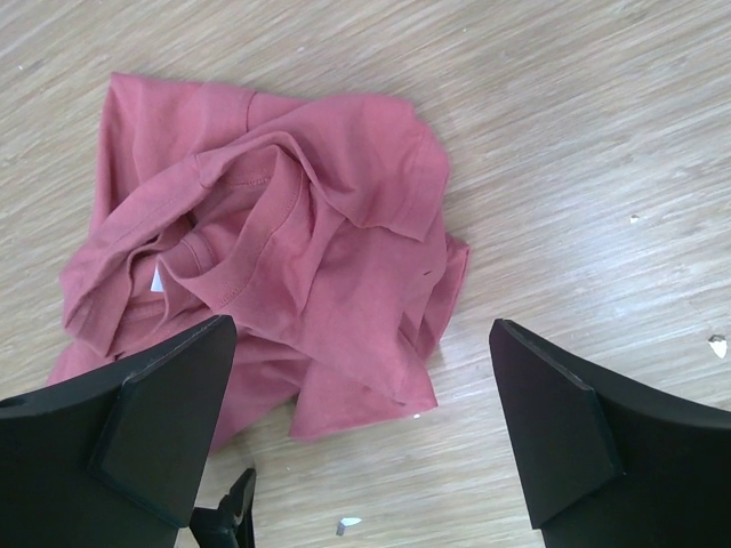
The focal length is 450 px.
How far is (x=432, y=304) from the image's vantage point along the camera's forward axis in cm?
27.9

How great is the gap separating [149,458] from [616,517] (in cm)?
9.0

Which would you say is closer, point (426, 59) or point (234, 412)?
point (426, 59)

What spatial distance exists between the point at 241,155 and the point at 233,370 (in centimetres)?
15.7

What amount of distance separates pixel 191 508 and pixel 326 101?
214mm

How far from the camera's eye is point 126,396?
8.4 centimetres

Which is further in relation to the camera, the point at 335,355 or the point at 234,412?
the point at 234,412

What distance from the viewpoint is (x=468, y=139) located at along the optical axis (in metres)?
0.28

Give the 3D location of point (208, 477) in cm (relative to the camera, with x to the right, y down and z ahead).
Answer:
(-12.9, 16.6, 36.0)

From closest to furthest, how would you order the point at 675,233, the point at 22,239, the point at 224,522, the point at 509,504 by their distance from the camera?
the point at 224,522, the point at 675,233, the point at 509,504, the point at 22,239

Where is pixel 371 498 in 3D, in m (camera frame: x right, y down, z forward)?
(0.003, 0.167, 0.329)

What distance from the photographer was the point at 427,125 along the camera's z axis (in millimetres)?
280

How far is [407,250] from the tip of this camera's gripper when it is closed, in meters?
0.11

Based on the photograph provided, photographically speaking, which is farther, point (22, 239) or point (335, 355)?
point (22, 239)

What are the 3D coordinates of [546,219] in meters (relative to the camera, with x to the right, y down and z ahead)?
(0.110, -0.033, 0.273)

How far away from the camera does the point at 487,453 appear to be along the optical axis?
30.4 cm

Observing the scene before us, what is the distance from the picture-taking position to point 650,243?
26.2 cm

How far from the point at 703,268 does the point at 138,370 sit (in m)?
0.29

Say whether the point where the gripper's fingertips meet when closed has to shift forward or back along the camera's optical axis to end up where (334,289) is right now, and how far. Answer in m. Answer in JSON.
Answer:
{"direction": "forward", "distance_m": 0.105}

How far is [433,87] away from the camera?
0.28 metres

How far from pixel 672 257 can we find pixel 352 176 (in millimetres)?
193

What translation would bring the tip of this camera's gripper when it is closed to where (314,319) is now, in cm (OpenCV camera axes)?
(-2.7, 0.8, 10.9)

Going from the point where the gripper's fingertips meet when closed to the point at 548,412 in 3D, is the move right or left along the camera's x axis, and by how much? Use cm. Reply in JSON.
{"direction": "right", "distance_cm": 4.5}

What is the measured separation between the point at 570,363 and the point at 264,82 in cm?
27.3

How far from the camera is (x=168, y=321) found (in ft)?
0.98

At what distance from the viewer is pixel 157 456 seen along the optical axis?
0.10 metres

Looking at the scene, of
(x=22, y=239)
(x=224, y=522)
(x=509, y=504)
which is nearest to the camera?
(x=224, y=522)
